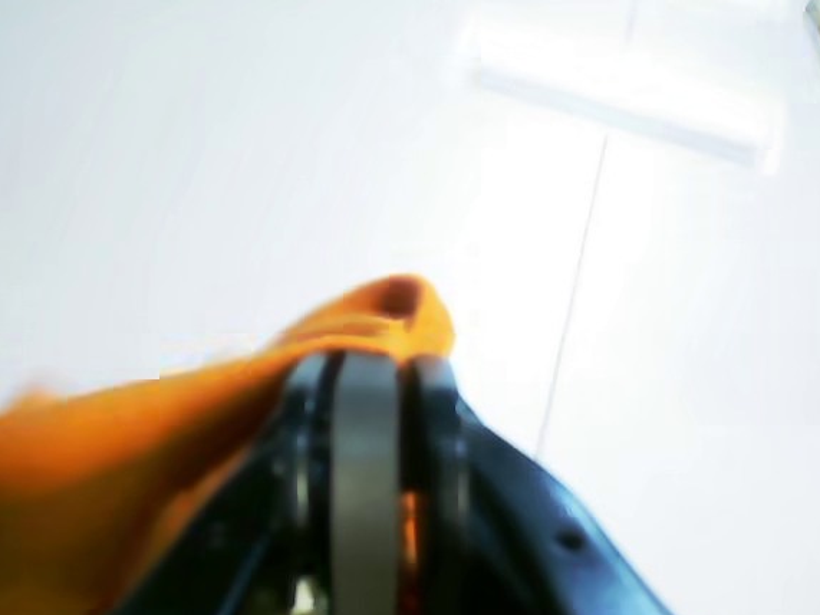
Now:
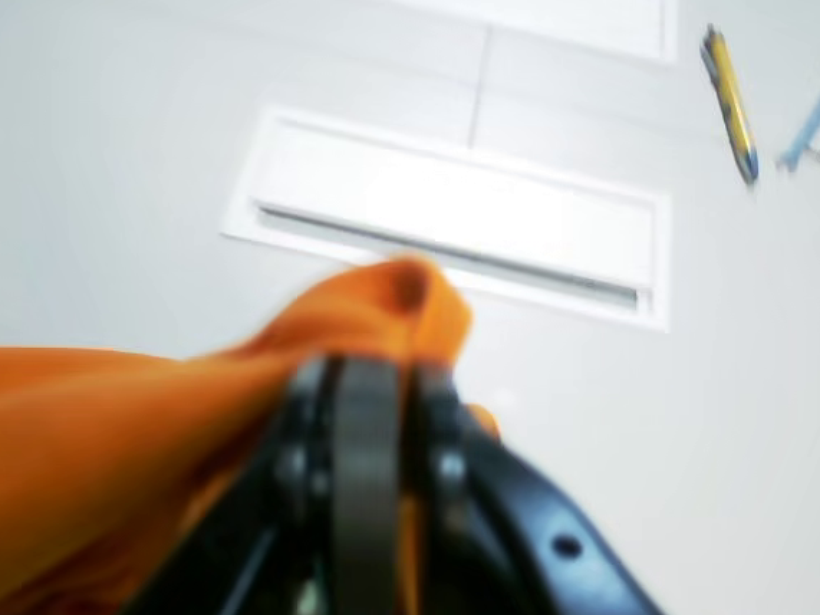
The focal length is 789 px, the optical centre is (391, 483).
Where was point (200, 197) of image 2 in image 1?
[431, 60]
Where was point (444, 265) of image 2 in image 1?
[611, 118]
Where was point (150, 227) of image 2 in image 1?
[396, 73]
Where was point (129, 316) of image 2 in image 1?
[384, 119]
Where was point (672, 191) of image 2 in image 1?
[784, 97]
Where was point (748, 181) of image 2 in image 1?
out of view
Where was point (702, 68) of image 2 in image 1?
[807, 29]
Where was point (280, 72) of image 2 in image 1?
out of view
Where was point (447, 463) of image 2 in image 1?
on the gripper
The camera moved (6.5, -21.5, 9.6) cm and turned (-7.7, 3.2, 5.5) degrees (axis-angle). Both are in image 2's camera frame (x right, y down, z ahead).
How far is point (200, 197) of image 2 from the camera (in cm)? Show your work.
Same point in image 1: (431, 60)
Lens distortion: small
Without the rotation = (431, 60) rotated by (7.7, -3.2, -5.5) degrees = (339, -88)
Disparity in y = -88 - 197 = -285 px
Pixels from centre = -88 - 483 = -571 px
Depth = (focal length * move down - pixels from centre * move ahead) / disparity = (789 * (-21.5) - (-571) * 9.6) / (-285) = (-16963.5 - (-5481.6)) / (-285) = -11481.9 / (-285) = 40.3 cm
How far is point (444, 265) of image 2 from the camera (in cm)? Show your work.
Same point in image 1: (611, 118)
Lens distortion: small
Without the rotation = (611, 118) rotated by (7.7, -3.2, -5.5) degrees = (536, -33)
Disparity in y = -33 - 265 = -298 px
Pixels from centre = -33 - 483 = -516 px
Depth = (focal length * move down - pixels from centre * move ahead) / disparity = (789 * (-21.5) - (-516) * 9.6) / (-298) = (-16963.5 - (-4953.6)) / (-298) = -12009.9 / (-298) = 40.3 cm
